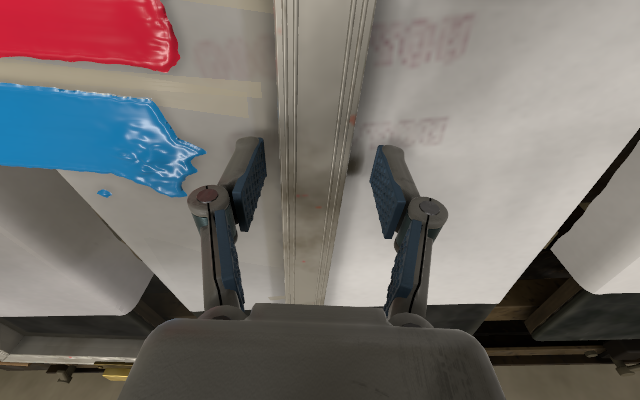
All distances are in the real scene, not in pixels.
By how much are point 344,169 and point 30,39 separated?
0.155m

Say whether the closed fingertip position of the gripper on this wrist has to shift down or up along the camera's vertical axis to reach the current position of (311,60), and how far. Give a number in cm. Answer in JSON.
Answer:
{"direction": "up", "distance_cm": 4.1}

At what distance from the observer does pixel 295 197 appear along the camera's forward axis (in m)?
0.152

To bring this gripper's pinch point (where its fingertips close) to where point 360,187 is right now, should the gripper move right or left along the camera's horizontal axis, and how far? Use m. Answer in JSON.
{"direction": "right", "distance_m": 0.028}

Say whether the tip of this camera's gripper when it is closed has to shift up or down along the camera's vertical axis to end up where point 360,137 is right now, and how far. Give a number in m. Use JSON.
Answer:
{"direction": "up", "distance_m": 0.022}

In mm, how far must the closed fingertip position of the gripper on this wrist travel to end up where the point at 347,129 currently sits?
26

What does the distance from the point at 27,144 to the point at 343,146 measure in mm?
186

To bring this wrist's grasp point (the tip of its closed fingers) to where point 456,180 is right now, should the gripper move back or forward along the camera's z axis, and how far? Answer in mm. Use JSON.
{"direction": "forward", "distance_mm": 38}

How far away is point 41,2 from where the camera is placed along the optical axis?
0.358 feet

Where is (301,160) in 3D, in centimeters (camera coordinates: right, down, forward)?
(-1.0, -2.0, 13.5)

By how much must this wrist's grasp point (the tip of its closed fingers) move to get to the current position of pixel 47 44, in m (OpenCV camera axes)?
(-0.123, -0.057, -0.016)

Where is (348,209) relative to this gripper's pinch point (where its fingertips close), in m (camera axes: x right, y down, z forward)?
(0.021, 0.021, 0.058)

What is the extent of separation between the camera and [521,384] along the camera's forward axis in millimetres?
1269

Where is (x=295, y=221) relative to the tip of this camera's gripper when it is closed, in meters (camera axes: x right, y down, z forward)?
(-0.015, 0.028, 0.031)

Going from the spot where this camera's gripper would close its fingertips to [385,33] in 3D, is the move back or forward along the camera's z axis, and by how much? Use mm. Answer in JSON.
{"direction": "back", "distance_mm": 18}

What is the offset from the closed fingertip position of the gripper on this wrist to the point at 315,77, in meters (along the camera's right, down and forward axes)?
(-0.002, -0.036, -0.028)

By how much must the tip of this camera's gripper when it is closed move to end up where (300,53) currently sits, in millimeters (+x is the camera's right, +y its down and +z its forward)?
(-7, -43, -34)

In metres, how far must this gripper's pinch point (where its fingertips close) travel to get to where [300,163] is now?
0.011

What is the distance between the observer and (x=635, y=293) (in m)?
0.275

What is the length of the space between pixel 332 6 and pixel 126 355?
0.466 meters
